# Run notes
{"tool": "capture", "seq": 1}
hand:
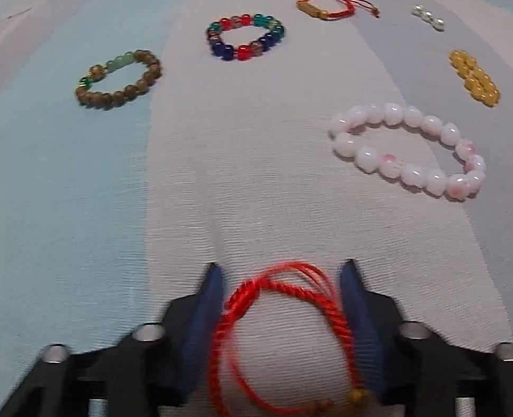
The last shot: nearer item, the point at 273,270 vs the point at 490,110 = the point at 273,270
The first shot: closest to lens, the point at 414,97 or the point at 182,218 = the point at 182,218
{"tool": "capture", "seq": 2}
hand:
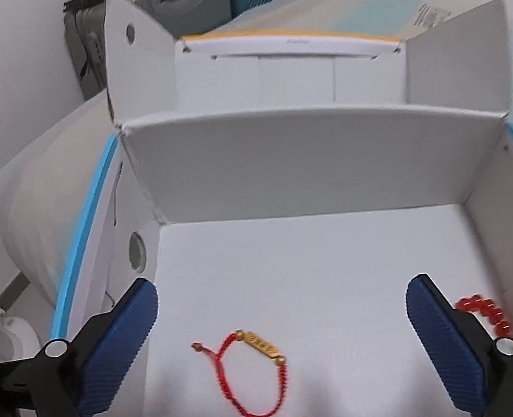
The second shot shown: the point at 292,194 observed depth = 0.287 meters
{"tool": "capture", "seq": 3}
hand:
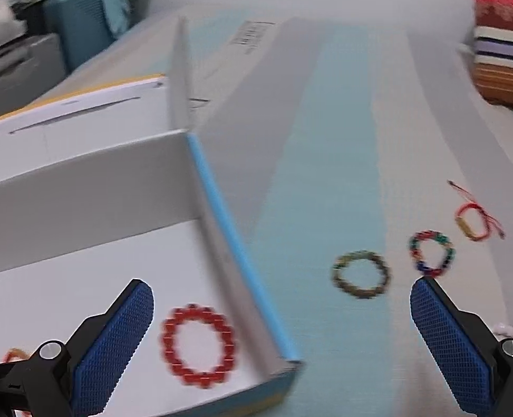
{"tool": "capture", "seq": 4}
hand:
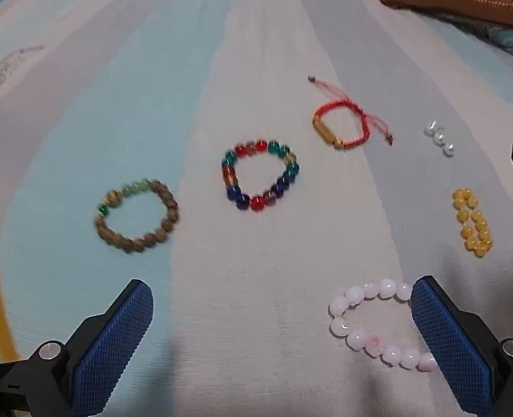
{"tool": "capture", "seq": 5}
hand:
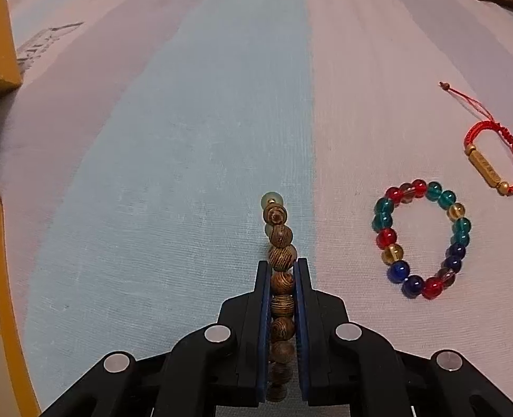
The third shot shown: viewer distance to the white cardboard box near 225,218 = 0.221 meters
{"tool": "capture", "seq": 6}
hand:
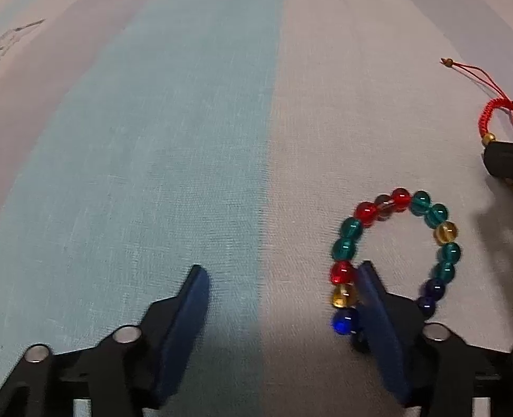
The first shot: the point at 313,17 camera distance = 0.233 meters
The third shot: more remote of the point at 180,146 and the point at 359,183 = the point at 359,183
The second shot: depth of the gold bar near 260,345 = 0.233 meters
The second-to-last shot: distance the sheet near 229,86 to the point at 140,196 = 0.115 meters
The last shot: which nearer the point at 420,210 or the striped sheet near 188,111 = the point at 420,210
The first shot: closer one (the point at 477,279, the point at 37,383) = the point at 37,383
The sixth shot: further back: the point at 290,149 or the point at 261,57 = the point at 261,57
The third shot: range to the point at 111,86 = 0.460 meters
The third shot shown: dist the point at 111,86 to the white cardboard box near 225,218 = 0.377 meters
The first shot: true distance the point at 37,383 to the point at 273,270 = 0.089 meters
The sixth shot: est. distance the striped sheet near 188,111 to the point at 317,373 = 0.144 meters
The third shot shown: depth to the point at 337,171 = 0.447 meters
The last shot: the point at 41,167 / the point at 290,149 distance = 0.144 meters
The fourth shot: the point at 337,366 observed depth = 0.160 meters
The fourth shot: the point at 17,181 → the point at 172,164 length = 0.148 meters
